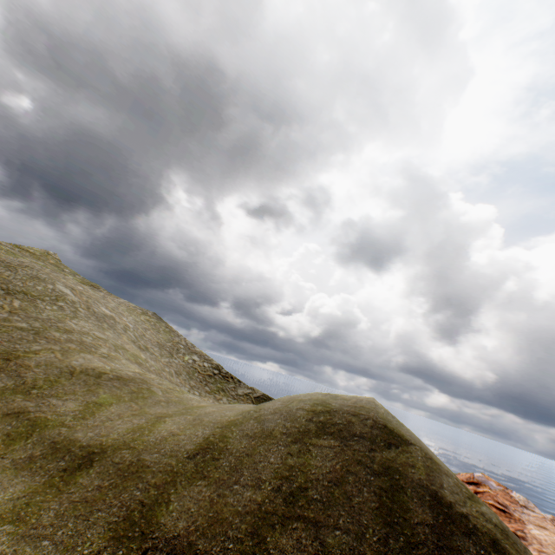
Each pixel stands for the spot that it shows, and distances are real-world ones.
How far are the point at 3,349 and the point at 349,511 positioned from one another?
57.5ft

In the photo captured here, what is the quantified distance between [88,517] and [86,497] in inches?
31.8

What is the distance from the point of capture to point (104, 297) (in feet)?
117

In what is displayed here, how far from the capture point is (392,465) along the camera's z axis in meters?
9.36

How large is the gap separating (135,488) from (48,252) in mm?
63811

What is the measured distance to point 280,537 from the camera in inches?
276

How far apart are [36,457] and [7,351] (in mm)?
8261

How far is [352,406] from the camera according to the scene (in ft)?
41.1

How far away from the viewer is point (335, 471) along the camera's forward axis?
29.2 ft

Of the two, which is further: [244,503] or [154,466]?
[154,466]

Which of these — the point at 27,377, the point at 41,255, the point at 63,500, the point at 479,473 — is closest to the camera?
the point at 63,500

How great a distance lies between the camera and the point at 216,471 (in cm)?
877

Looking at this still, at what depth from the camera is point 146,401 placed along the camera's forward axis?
1381cm

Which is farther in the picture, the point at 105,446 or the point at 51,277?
the point at 51,277

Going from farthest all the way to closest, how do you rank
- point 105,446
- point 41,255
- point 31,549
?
point 41,255 → point 105,446 → point 31,549

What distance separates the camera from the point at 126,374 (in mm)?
16141

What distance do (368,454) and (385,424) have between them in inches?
82.8

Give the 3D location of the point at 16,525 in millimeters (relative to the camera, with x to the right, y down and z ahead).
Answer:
(-6128, 5803, 6504)

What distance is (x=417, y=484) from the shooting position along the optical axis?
8828mm

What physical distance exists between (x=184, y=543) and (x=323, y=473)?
4293mm

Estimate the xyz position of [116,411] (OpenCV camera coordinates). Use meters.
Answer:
(-7.08, 5.90, 12.21)

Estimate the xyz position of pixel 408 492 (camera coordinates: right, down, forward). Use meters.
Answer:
(4.00, 6.60, 8.50)

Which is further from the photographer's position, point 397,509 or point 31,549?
point 397,509
